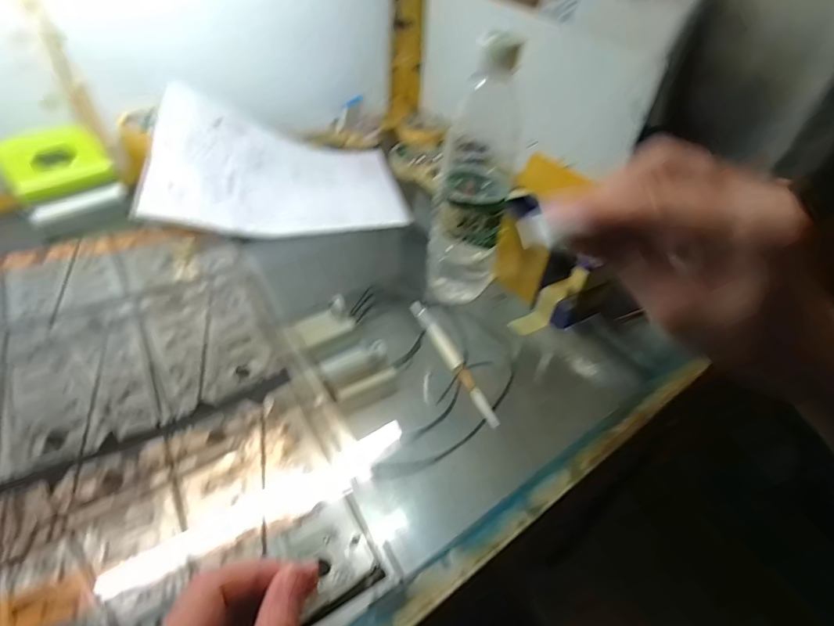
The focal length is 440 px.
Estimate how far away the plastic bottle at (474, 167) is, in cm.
38.9
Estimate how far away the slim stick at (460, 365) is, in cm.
38.1
